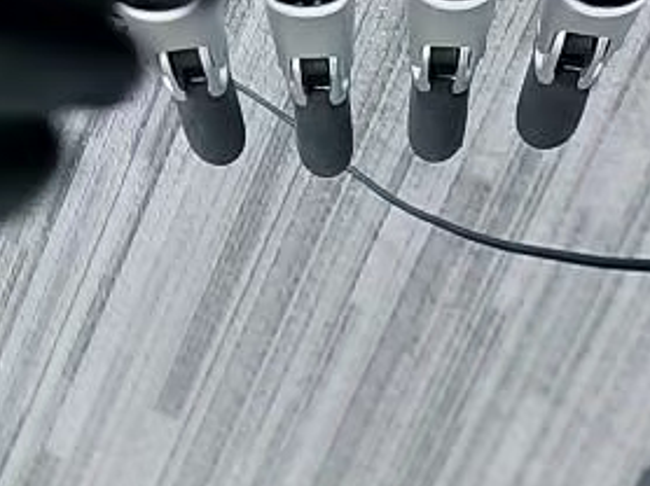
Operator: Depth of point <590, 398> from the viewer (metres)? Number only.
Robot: 0.597
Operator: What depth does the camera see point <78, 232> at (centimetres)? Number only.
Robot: 77.4
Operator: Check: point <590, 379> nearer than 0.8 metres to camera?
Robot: Yes.
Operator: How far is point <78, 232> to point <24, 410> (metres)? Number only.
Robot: 0.201
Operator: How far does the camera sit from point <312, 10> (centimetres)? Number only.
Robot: 13.8
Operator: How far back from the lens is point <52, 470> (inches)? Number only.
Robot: 29.3
